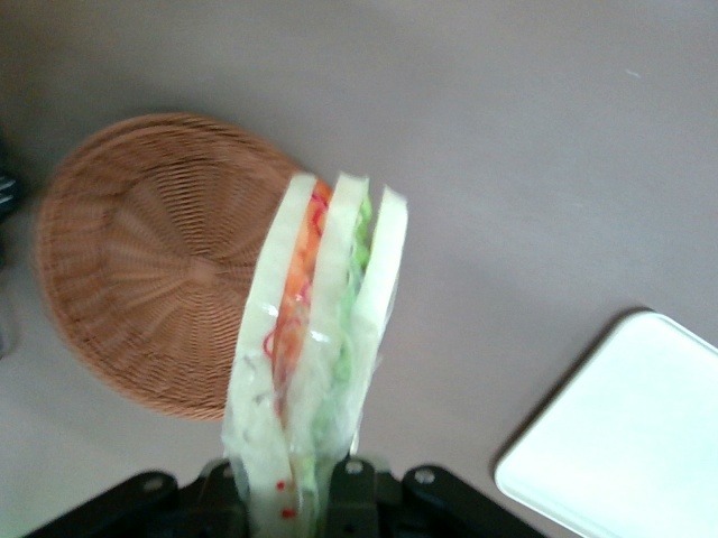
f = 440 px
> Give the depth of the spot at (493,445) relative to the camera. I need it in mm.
495 mm
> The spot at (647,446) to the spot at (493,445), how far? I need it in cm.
17.2 cm
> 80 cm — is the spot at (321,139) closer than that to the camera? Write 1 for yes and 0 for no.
1
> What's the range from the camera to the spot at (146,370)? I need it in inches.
17.5 in
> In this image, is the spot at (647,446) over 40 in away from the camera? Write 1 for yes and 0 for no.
0
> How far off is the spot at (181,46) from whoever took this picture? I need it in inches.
15.8 in
